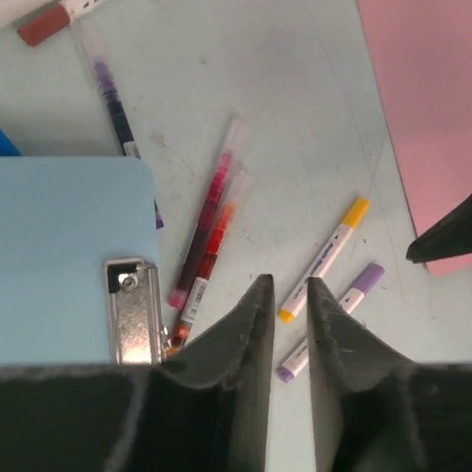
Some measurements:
If you stood beside the camera facing the same way as the lens, which side is the blue clipboard at (x=1, y=231) on, right or left? -> Left
Would the blue clipboard at (x=1, y=231) be cut away before the middle if you cropped the photo bit by bit from its right side? -> No
